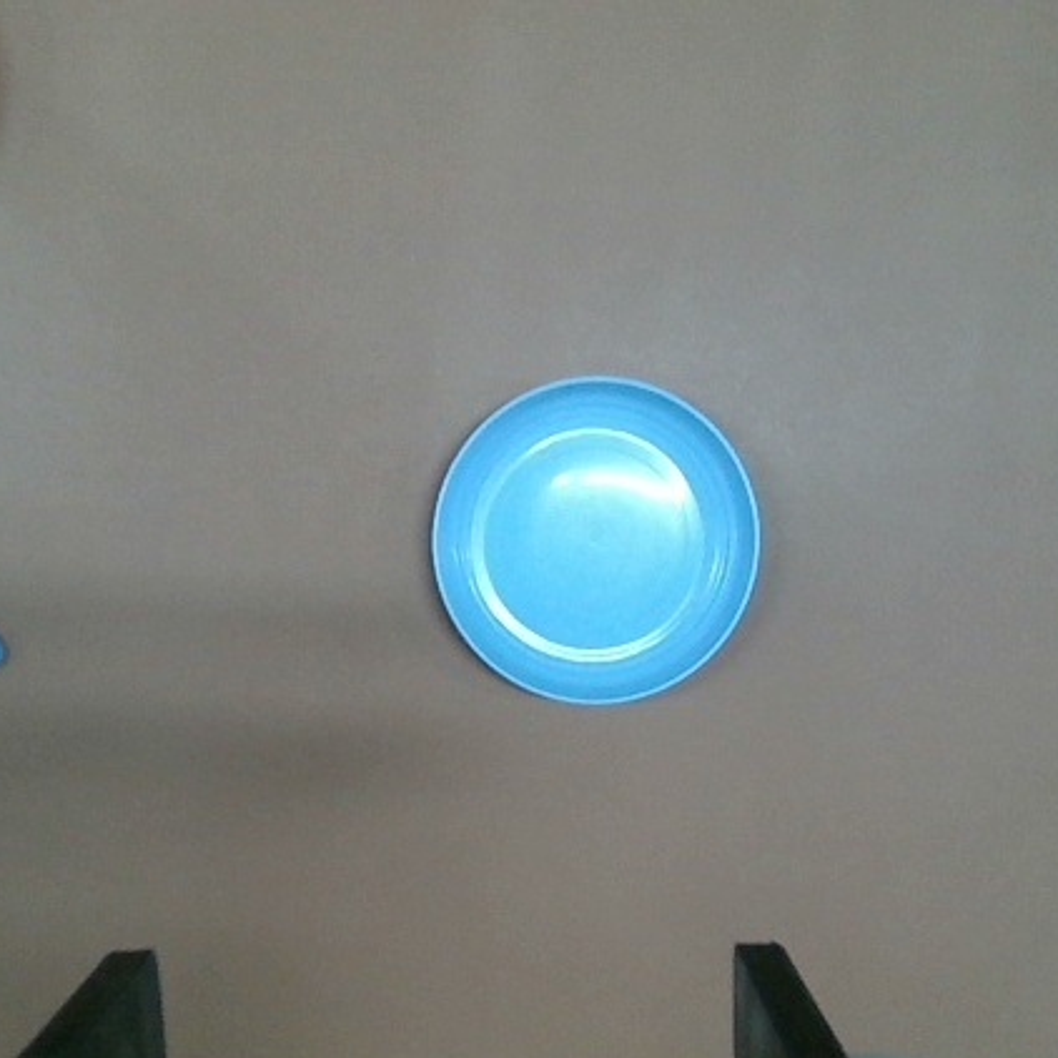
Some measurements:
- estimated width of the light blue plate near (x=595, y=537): 0.198m.
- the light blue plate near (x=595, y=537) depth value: 0.607m.
